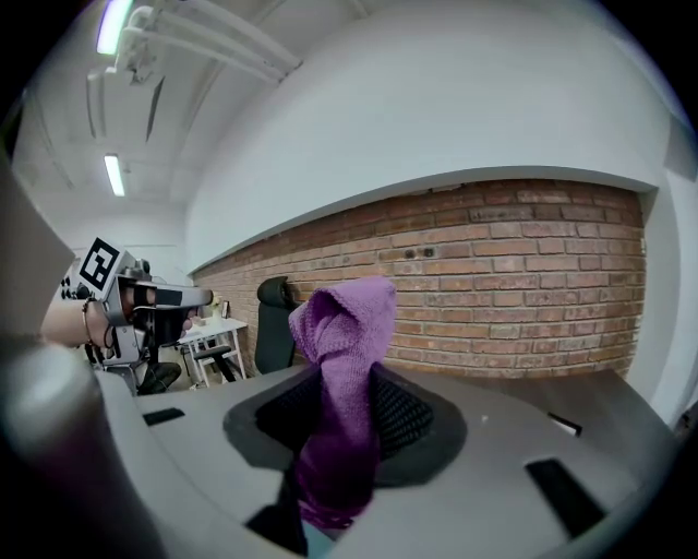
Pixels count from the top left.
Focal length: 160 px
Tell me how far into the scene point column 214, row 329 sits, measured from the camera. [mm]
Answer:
1136 mm.
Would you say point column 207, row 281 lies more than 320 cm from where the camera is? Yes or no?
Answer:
No.
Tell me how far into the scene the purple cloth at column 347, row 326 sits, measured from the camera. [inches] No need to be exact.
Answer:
4 in.
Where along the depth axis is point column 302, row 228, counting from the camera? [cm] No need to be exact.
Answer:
88 cm.
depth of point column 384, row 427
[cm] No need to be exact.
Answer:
7 cm.
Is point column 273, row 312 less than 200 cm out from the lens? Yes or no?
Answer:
Yes.
